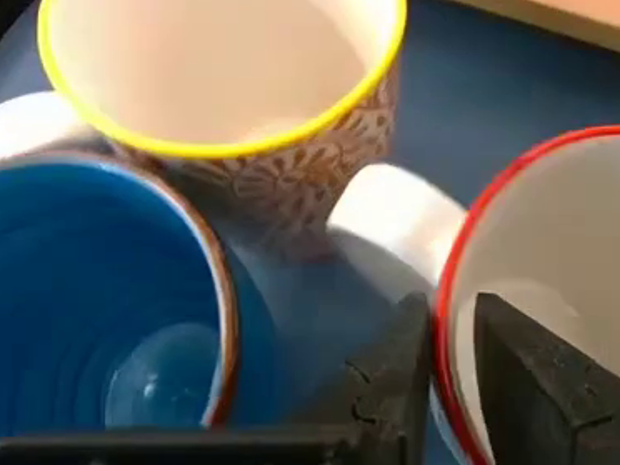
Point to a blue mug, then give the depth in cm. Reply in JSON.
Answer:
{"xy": [32, 317], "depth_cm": 15.3}

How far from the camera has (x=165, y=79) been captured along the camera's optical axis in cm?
16.5

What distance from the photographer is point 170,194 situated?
0.110m

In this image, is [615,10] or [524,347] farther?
[615,10]

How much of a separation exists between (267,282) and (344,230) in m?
0.101

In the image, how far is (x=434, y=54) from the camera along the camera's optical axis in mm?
242

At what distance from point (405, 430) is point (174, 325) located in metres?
0.146

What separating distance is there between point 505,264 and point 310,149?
5.5 cm

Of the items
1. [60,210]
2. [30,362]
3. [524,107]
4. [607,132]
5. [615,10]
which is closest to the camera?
[607,132]

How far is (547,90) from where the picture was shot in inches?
8.92

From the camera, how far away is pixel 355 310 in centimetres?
20.4

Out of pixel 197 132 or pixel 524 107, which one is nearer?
pixel 197 132

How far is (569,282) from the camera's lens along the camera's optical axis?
0.439 feet

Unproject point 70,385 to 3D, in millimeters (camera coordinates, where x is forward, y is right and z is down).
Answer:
(172, -69, 45)

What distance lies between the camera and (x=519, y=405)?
73mm

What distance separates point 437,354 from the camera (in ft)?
0.300

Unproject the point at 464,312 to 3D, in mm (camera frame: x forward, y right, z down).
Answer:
(103, 30, 16)

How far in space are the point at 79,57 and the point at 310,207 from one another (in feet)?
0.206
